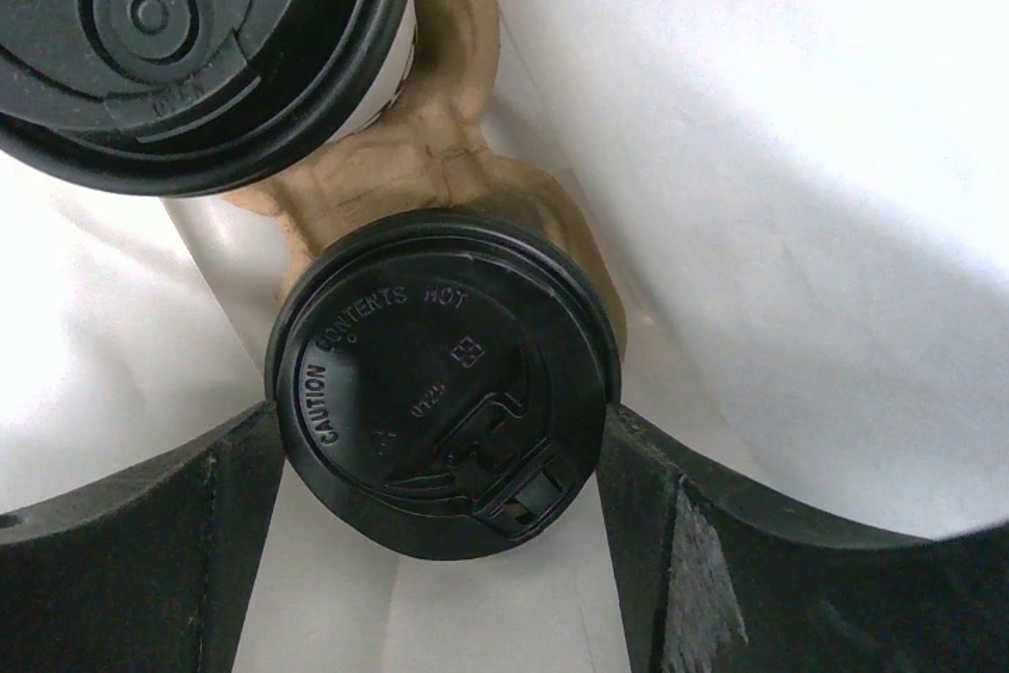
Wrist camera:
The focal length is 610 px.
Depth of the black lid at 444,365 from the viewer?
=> ~13.7 centimetres
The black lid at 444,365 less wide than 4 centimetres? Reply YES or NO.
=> NO
